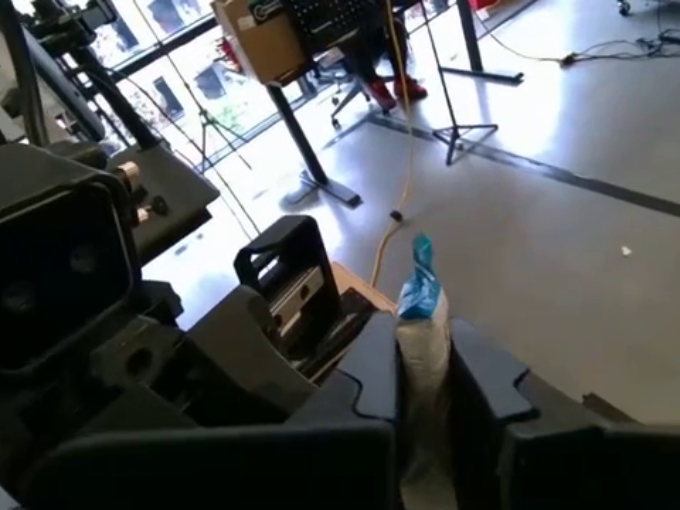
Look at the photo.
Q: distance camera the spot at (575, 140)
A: I'd estimate 2229 mm.
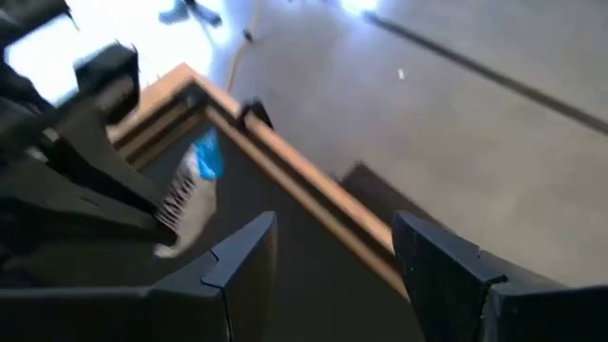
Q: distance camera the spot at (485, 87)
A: I'd estimate 1632 mm.
